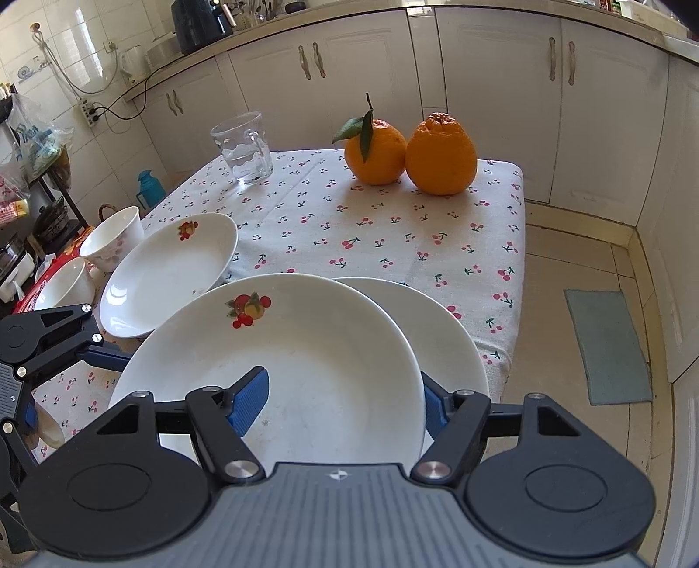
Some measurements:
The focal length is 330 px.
I want the one farther from the camera, the surface at 67,389 or the surface at 528,176. -> the surface at 528,176
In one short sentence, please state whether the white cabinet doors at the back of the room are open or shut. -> The white cabinet doors are shut.
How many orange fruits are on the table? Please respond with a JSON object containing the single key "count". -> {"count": 2}
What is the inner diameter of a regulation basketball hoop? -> 18 inches (about 46 cm)
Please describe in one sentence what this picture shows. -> A black gripper is holding a white plate with a fruit design over a table covered with a cherry-patterned cloth, with other dishes, a clear glass and orange fruit in a kitchen.
In terms of distance to the camera, which is greater: the held plate at 280,363 or the surface at 479,314? -> the surface at 479,314
